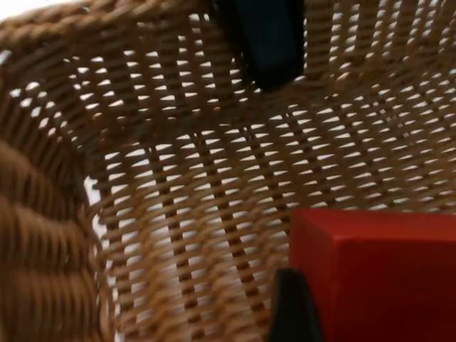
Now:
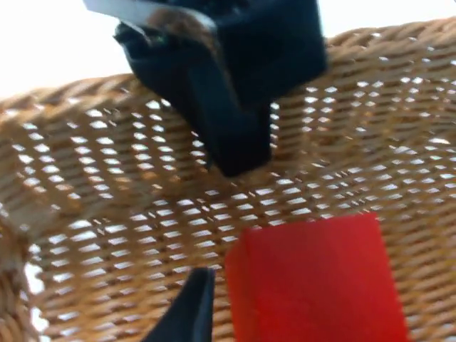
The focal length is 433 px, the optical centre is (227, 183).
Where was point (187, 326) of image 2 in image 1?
on the gripper
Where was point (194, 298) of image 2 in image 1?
on the gripper
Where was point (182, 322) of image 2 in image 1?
on the gripper
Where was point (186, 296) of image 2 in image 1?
on the gripper
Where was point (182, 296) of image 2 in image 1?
on the gripper
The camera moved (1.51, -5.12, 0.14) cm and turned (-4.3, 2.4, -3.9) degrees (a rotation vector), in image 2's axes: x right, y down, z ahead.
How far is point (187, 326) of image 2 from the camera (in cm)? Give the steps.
In image 1: it moves with the camera, so can't triangulate
Estimated depth ≈ 8.6 cm
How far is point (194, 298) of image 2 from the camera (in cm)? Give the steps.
In image 1: it moves with the camera, so can't triangulate
Estimated depth ≈ 9.7 cm
